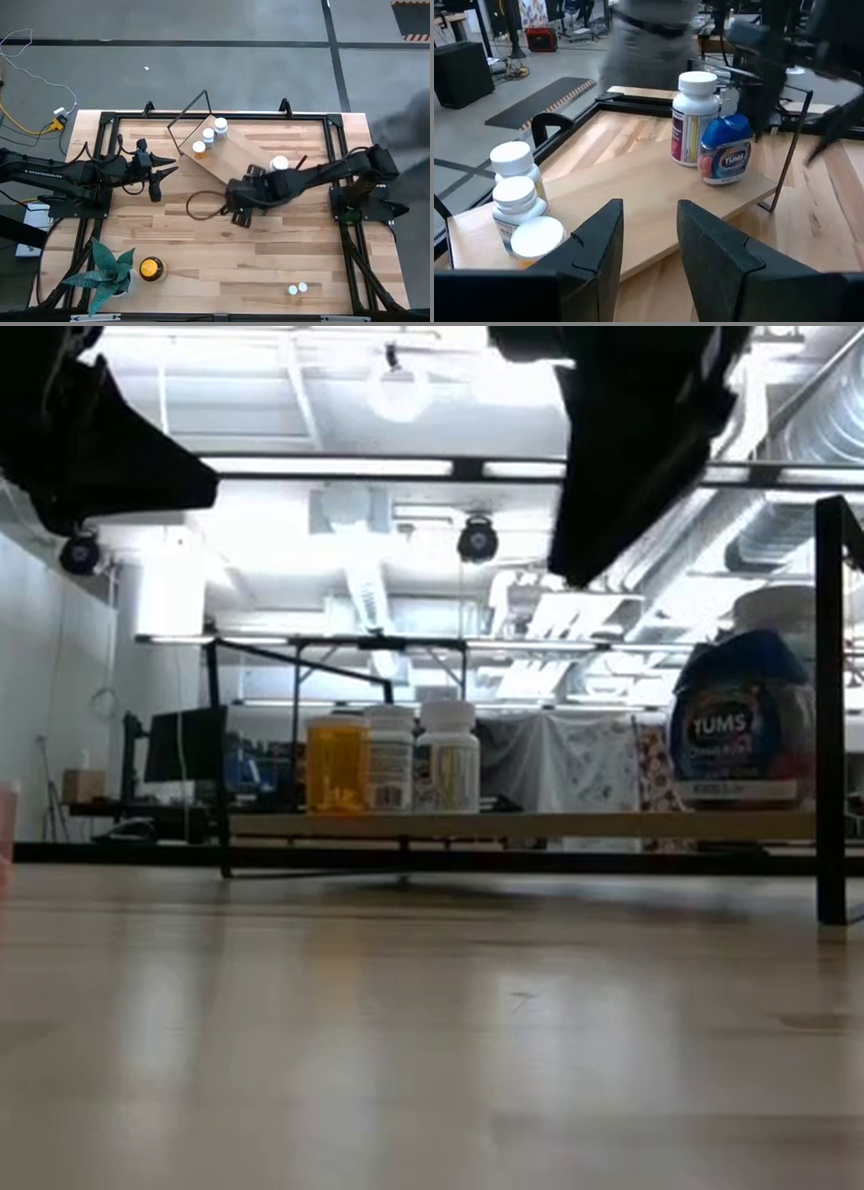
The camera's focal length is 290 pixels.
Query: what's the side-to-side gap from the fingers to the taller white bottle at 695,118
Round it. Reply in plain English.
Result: Approximately 3 inches right.
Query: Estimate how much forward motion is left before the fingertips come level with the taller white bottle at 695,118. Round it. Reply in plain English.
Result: Approx. 11 inches.
